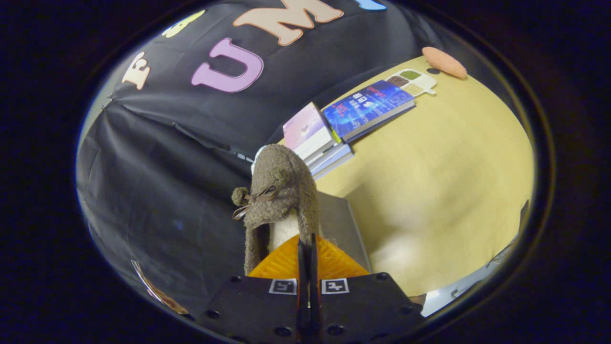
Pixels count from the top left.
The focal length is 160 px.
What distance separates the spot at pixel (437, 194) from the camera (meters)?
The spot at pixel (437, 194) sits about 0.246 m away.
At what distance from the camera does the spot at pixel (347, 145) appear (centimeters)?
41.4 cm from the camera.
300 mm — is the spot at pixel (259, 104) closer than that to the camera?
No.
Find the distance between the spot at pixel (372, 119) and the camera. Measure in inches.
The spot at pixel (372, 119) sits about 14.2 in away.
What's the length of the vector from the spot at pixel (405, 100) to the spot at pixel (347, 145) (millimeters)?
Approximately 236 mm.
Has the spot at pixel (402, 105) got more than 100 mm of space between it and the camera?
Yes.
